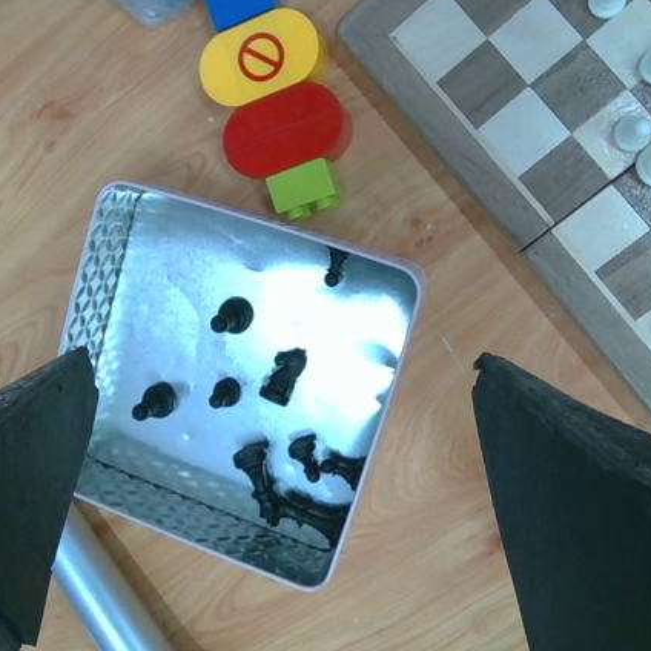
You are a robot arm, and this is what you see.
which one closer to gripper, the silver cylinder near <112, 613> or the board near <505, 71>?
The board.
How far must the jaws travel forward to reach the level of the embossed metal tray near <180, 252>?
17.5 centimeters.
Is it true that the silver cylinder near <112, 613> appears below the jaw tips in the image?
Yes.
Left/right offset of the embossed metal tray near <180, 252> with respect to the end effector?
Left: 6.2 centimeters.
